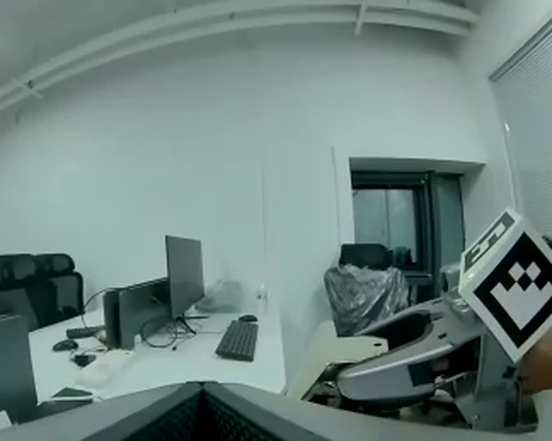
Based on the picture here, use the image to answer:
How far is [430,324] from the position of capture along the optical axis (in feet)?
0.685

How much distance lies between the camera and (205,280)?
180.4 cm

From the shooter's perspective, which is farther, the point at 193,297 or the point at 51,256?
the point at 51,256

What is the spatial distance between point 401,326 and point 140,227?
200.3 cm

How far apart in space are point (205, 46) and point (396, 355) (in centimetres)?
260.6

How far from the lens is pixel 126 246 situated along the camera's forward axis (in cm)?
183.3

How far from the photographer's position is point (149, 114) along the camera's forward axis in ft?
6.486

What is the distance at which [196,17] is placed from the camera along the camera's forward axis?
5.223 feet

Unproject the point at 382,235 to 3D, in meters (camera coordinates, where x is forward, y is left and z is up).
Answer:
(2.234, -0.910, -0.116)

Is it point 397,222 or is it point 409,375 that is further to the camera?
point 397,222

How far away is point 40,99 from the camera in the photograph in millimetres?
2016

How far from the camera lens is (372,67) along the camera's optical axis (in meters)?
2.044

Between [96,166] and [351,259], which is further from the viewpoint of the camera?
[96,166]

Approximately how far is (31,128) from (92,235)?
1.629m

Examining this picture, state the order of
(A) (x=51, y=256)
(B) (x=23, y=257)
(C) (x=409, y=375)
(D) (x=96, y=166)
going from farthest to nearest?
(D) (x=96, y=166)
(A) (x=51, y=256)
(B) (x=23, y=257)
(C) (x=409, y=375)

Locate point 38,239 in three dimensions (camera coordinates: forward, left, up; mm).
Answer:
(1805, 2288, -122)

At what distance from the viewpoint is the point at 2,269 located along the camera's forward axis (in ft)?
2.581

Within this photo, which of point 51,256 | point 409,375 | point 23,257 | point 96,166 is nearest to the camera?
point 409,375

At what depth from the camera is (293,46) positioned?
206.3 centimetres

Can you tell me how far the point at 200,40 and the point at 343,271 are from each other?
7.493 ft

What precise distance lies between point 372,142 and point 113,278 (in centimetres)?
232.0

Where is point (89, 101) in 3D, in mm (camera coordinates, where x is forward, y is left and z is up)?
(2000, 1736, 1263)

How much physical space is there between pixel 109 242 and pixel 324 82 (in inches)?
86.39
